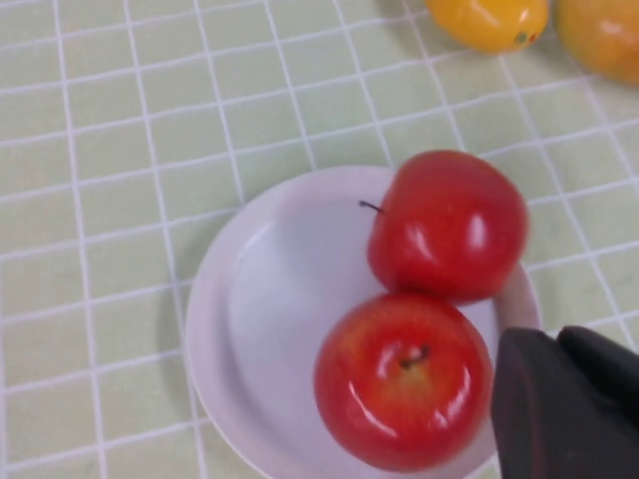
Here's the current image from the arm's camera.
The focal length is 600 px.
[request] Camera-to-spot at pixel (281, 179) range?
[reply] The distance between the lens and the spot at pixel (281, 179) is 37.5 cm.
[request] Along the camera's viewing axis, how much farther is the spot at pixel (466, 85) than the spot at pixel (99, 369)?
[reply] The additional distance from the camera to the spot at pixel (466, 85), beyond the spot at pixel (99, 369), is 8.0 cm.
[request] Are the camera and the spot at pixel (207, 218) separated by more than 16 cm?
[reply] Yes.
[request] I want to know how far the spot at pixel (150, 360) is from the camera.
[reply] The depth of the spot at pixel (150, 360) is 32.7 cm.
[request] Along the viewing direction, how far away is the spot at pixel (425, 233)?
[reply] The spot at pixel (425, 233) lies at roughly 28.5 cm from the camera.
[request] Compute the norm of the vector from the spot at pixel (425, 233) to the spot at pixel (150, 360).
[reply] In the real scene, the spot at pixel (425, 233) and the spot at pixel (150, 360) are separated by 16.2 cm, point to point.
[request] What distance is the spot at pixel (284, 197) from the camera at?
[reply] The distance from the camera to the spot at pixel (284, 197) is 35.3 cm.
